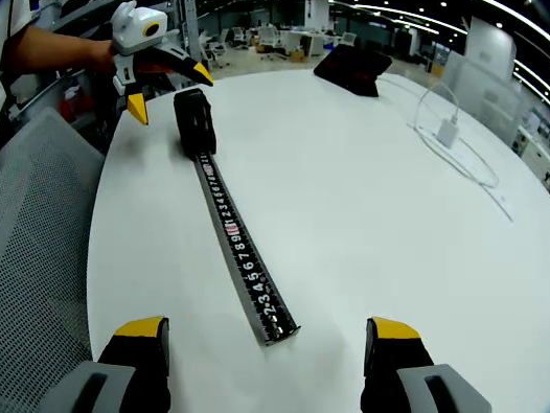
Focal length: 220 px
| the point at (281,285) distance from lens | 6.6 in. |
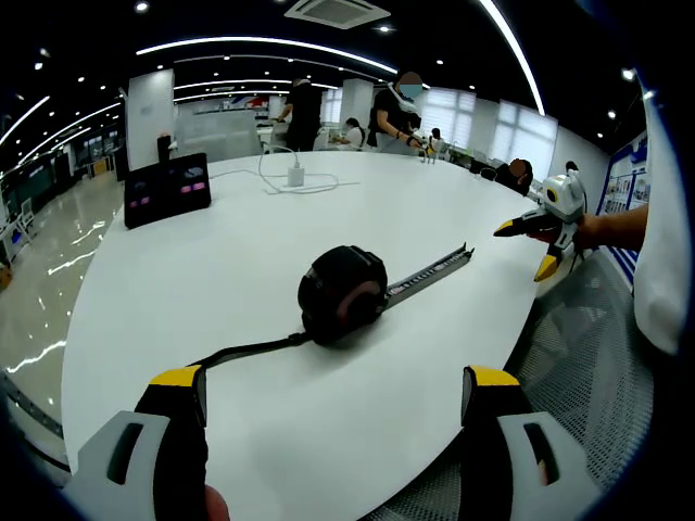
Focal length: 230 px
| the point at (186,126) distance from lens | 30.8 in. |
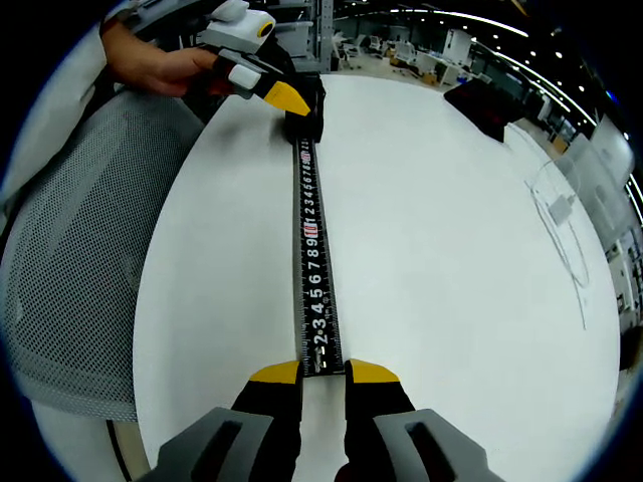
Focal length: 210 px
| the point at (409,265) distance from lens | 6.3 in. |
